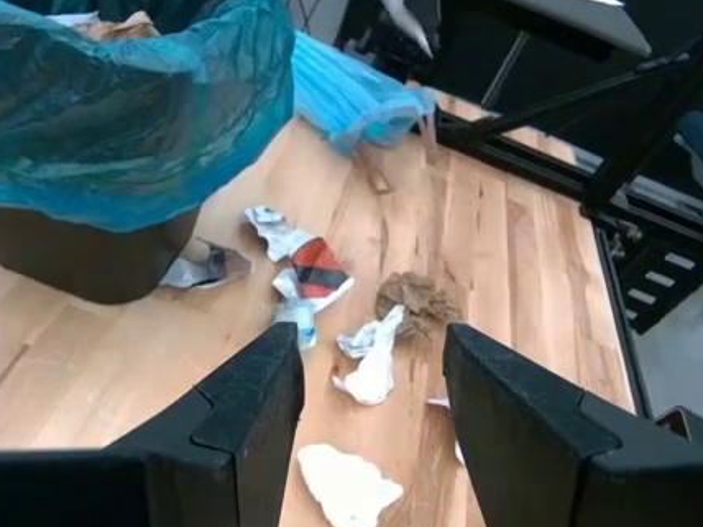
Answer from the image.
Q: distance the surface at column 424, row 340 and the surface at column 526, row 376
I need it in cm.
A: About 45 cm
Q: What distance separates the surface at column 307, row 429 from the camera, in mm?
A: About 417 mm
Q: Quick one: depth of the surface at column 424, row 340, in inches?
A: About 21 in
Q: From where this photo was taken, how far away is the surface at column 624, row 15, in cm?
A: About 124 cm
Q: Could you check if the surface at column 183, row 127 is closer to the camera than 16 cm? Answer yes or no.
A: No
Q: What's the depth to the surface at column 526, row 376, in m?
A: About 0.08 m
